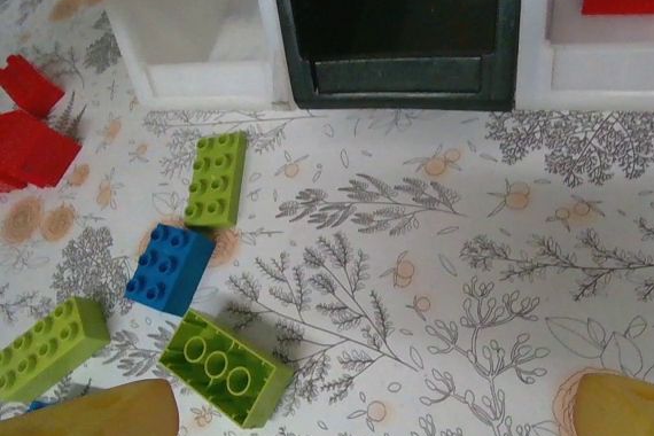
- Looking at this photo, which direction (right or left) should the gripper shift to line up with the eight-stud lime brick at column 67, row 337?
- left
- Is the blue brick at column 172, row 264 too far for the gripper's fingertips, given they can travel 10 centimeters at most? Yes or no?
- yes
- In the displayed image, does the blue brick at column 172, row 264 lie down or up relative to the eight-stud lime brick at column 67, row 337?
- up
